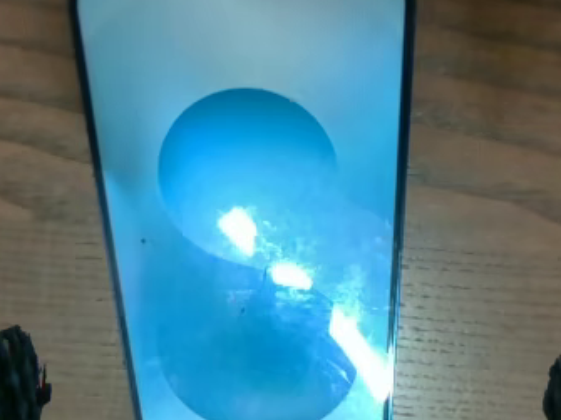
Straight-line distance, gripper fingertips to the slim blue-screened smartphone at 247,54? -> 6.9 cm
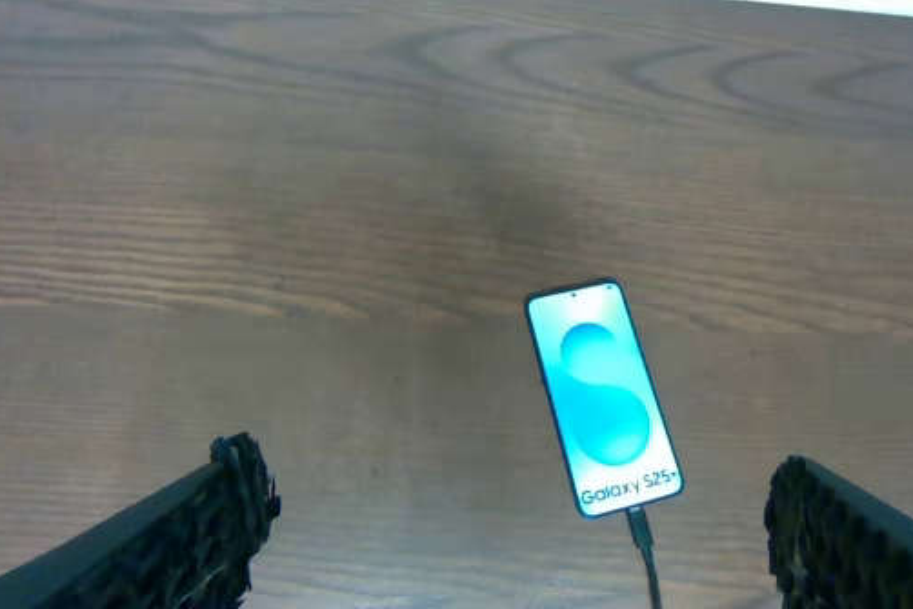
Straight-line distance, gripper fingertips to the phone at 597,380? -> 33.4 cm
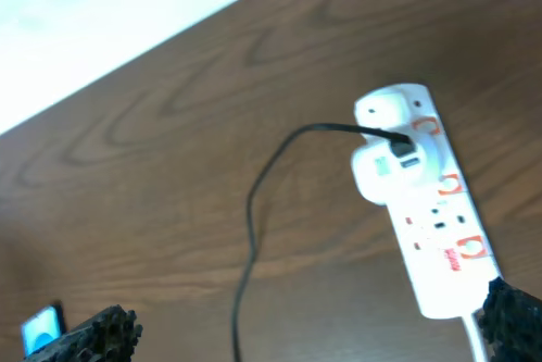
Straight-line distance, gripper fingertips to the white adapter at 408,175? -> 21.4 cm
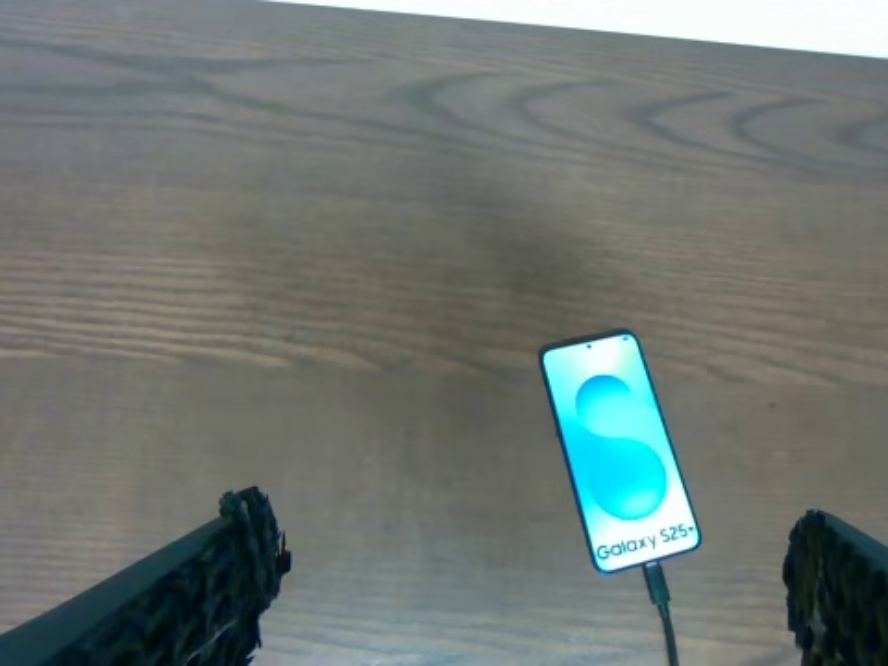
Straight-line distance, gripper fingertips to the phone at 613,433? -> 33.4 cm
